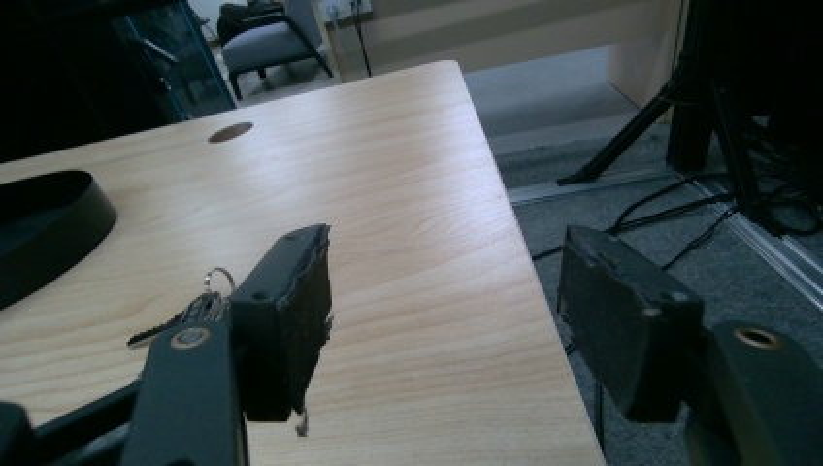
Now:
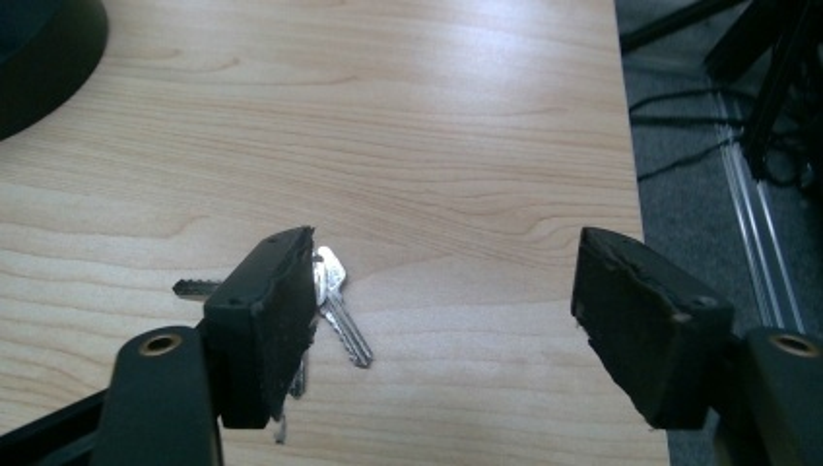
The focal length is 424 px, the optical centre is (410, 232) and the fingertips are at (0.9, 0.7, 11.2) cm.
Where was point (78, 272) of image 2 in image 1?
[57, 356]
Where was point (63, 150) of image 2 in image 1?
[67, 289]
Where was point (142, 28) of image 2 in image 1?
[138, 213]
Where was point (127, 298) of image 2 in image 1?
[91, 361]
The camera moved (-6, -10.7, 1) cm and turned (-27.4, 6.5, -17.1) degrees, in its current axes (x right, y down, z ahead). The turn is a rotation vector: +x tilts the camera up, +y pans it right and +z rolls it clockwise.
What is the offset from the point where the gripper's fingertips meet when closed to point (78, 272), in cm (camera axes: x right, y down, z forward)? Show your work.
In image 1: (57, 356)
Lens distortion: small
Corrected for the turn = (57, 356) rotated by (27.4, -6.5, 17.1) degrees = (-42, 18)
Shift in y = 18 - 272 = -254 px
Pixels from centre = 18 - 232 = -214 px
Depth = (focal length * move down - pixels from centre * move ahead) / shift = (424 * (-10.7) - (-214) * 1) / (-254) = (-4536.8 - (-214)) / (-254) = -4322.8 / (-254) = 17.0 cm
Right of the camera: about -13.5 cm
Down from the camera: about 1.6 cm
Offset = (right, down, depth) - fingertips = (-13.5, 1.6, 17.0) - (0.9, 0.7, 11.2) = (-14.4, 0.9, 5.8) cm
Between the fingers? no
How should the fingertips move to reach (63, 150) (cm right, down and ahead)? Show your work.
In image 1: (67, 289)
Lens distortion: small
Corrected for the turn = (67, 289) rotated by (27.4, -6.5, 17.1) degrees = (-41, -67)
Shift in y = -67 - 150 = -217 px
Pixels from centre = -67 - 232 = -299 px
Depth = (focal length * move down - pixels from centre * move ahead) / shift = (424 * (-10.7) - (-299) * 1) / (-217) = (-4536.8 - (-299)) / (-217) = -4237.8 / (-217) = 19.5 cm
Right of the camera: about -16.2 cm
Down from the camera: about -3.8 cm
Offset = (right, down, depth) - fingertips = (-16.2, -3.8, 19.5) - (0.9, 0.7, 11.2) = (-17.1, -4.5, 8.3) cm
Between the fingers? no
